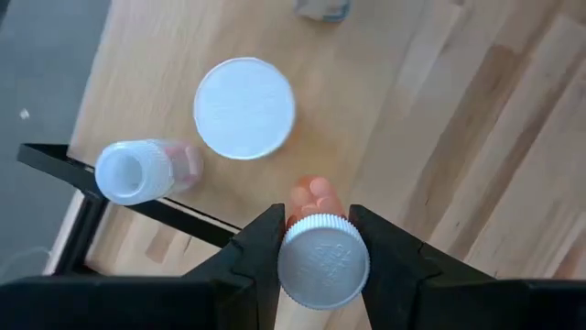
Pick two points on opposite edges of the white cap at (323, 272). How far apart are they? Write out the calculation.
Physical size ≈ 2.6 cm
Endpoints: (323, 214), (323, 309)
Apparent size = 309 - 214 = 95 px
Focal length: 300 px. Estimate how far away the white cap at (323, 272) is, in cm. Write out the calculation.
Distance from the camera = focal length * physical size / apparent size = 300 * 2.6 / 95 = 8.2 cm
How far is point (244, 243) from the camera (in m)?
0.072
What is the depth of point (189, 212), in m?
0.202
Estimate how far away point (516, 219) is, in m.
0.323
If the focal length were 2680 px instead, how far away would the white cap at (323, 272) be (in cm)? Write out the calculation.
Distance from the camera = focal length * physical size / apparent size = 2680 * 2.6 / 95 = 73.3 cm
